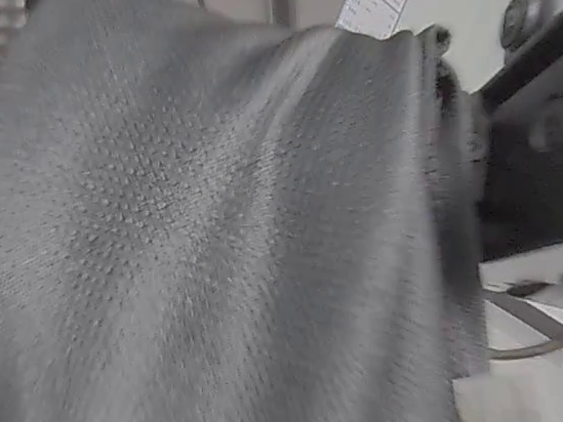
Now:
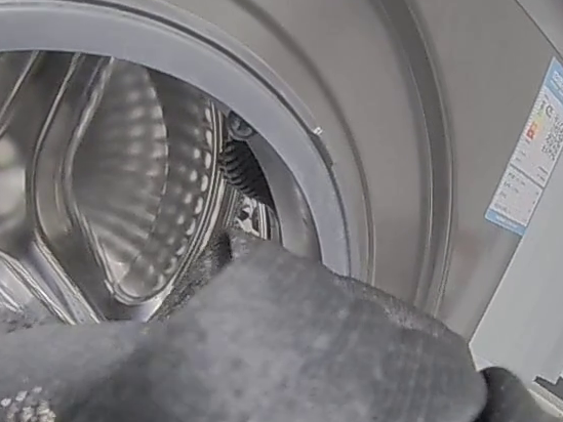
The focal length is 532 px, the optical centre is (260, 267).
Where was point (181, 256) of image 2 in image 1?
hidden
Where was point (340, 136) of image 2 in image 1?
out of view
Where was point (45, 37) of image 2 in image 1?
out of view
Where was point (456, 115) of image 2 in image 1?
out of view
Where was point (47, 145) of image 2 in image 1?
out of view
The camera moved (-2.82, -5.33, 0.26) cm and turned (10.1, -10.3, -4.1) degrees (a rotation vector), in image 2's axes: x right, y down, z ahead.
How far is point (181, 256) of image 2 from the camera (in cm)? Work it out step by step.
Match in image 1: hidden, so can't triangulate
Estimated depth ≈ 59.3 cm
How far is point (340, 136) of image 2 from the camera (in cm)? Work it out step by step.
Match in image 1: out of view, so can't triangulate
Estimated depth ≈ 24.1 cm
